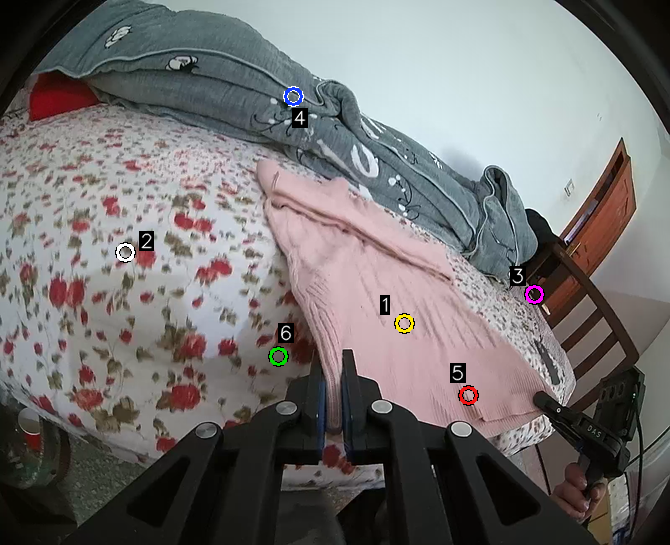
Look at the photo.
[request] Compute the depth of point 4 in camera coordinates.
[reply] about 471 millimetres
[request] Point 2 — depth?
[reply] about 157 millimetres
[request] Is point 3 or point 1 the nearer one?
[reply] point 1
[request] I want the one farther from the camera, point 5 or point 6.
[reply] point 5
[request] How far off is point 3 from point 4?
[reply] about 1092 millimetres
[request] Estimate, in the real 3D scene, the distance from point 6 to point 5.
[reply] about 189 millimetres
